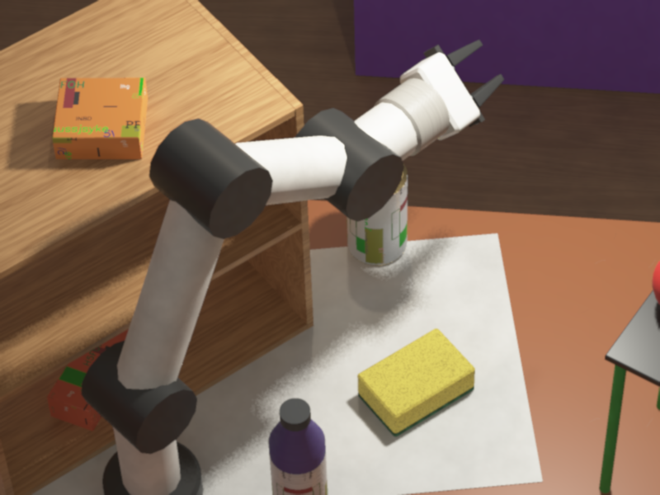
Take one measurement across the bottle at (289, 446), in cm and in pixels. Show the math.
Real span ~ 5.4 cm
Opposite edges: (269, 448), (325, 445)
Span in pixels = sqrt((325 - 269)**2 + (448 - 445)**2) = 56 px
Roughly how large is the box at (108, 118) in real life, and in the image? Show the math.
Real span ~ 8.5 cm
Opposite edges: (54, 118), (145, 118)
Span in pixels = 145 - 54 = 91 px
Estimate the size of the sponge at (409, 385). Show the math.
Real span ~ 11.1 cm
Opposite edges: (370, 409), (461, 354)
Span in pixels = sqrt((461 - 370)**2 + (409 - 354)**2) = 106 px
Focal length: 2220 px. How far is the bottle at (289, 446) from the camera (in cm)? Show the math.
Depth = focal length * real span / span in pixels = 2220 * 5.4 / 56 = 214.1 cm
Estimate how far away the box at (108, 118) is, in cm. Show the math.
Depth = focal length * real span / span in pixels = 2220 * 8.5 / 91 = 207.4 cm
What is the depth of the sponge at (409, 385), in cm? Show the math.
Depth = focal length * real span / span in pixels = 2220 * 11.1 / 106 = 232.5 cm
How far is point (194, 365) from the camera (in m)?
2.35
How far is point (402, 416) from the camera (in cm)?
227.2
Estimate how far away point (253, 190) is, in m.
1.98
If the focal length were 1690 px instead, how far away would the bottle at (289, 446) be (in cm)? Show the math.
Depth = focal length * real span / span in pixels = 1690 * 5.4 / 56 = 163.0 cm
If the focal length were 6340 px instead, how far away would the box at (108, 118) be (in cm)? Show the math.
Depth = focal length * real span / span in pixels = 6340 * 8.5 / 91 = 592.2 cm
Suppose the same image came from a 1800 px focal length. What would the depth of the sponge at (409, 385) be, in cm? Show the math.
Depth = focal length * real span / span in pixels = 1800 * 11.1 / 106 = 188.5 cm
